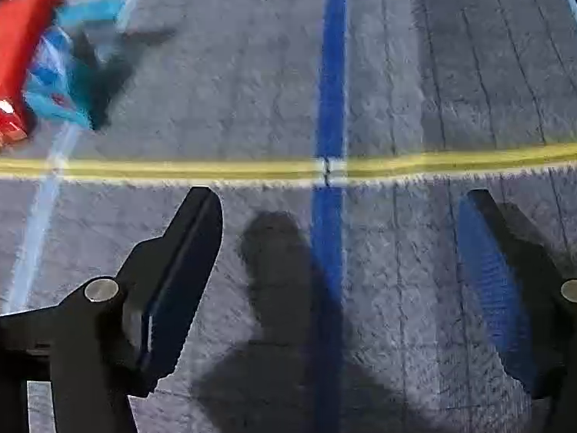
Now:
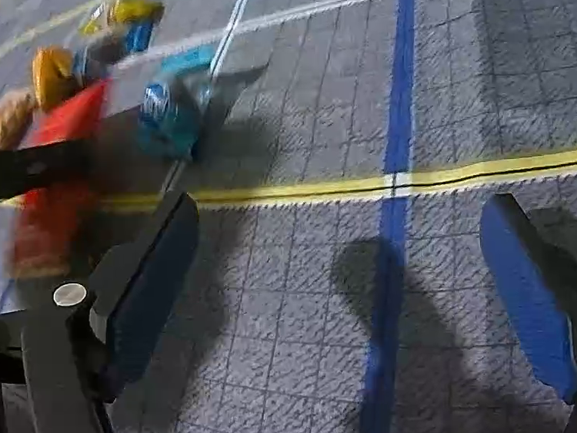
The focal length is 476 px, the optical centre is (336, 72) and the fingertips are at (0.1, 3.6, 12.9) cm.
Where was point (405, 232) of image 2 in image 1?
[341, 223]
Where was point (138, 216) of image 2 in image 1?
[24, 184]
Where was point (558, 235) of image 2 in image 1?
[521, 231]
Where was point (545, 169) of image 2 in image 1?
[487, 166]
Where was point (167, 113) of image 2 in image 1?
[65, 69]
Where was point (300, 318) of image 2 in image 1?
[224, 315]
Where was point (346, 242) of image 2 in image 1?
[274, 230]
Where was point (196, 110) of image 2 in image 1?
[96, 69]
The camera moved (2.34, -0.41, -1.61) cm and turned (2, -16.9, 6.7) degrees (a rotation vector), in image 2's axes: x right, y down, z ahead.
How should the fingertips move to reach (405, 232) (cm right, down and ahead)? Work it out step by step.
Match in image 1: (341, 223)
Lens distortion: small
Without the rotation = (341, 223) rotated by (-2, 16.9, -6.7) degrees = (507, 240)
Parallax in x = 507 - 405 = 102 px
Pixels from centre = 507 - 336 = 171 px
Depth = (focal length · move right - pixels from centre · move ahead) / parallax = (476 · 2.34 - 171 · (-1.61)) / 102 = (1113.84 - (-275.31)) / 102 = 1389.15 / 102 = 13.6 cm
Right of the camera ≈ 2.0 cm
Down from the camera ≈ 4.8 cm
Offset = (right, down, depth) - fingertips = (2.0, 4.8, 13.6) - (0.1, 3.6, 12.9) = (1.9, 1.2, 0.7) cm
Would closing now pinch that exact spot? maybe
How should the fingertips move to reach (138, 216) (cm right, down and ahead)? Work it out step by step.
Match in image 1: (24, 184)
Lens distortion: too large to triangulate
Depth by eye ≈ 19.1 cm
Right of the camera ≈ -8.8 cm
Down from the camera ≈ 6.4 cm
Offset = (right, down, depth) - fingertips = (-8.8, 6.4, 19.1) - (0.1, 3.6, 12.9) = (-8.9, 2.8, 6.2) cm
Would closing now pinch that exact spot? no
